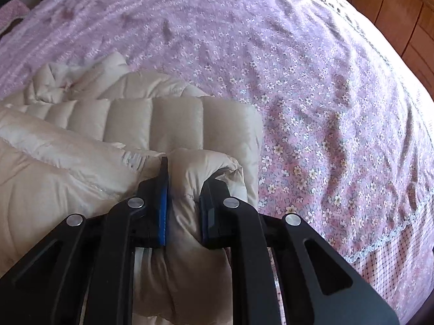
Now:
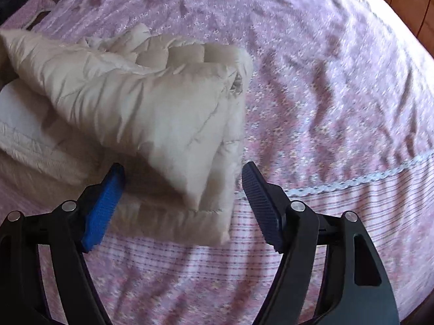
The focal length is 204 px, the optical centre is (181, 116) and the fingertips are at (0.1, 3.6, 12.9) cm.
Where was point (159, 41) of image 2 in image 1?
[139, 82]
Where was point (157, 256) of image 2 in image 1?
out of view
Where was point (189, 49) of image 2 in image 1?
[180, 102]
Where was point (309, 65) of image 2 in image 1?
[320, 118]
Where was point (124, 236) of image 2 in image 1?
out of view
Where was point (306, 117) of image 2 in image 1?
[320, 188]
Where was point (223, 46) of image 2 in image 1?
[226, 104]
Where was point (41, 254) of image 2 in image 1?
out of view
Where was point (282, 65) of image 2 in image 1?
[291, 119]
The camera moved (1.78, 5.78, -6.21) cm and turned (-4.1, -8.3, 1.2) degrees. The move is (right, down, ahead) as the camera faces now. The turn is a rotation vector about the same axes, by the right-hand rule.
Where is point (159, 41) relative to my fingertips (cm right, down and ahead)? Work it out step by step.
In image 1: (139, 82)
Lens distortion: too large to triangulate
Depth ≈ 27.6 cm
Right of the camera ≈ -3.2 cm
Down from the camera ≈ -10.7 cm
Offset = (right, down, depth) − fingertips = (-3.2, -10.7, 27.6) − (0.1, 3.6, 12.9) = (-3.3, -14.3, 14.7) cm
Between the fingers? no
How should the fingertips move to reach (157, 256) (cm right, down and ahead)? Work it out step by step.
In image 1: out of view, so can't triangulate
Depth ≈ 14.6 cm
Right of the camera ≈ -2.1 cm
Down from the camera ≈ 12.2 cm
Offset = (right, down, depth) − fingertips = (-2.1, 12.2, 14.6) − (0.1, 3.6, 12.9) = (-2.2, 8.6, 1.7) cm
Between the fingers? no
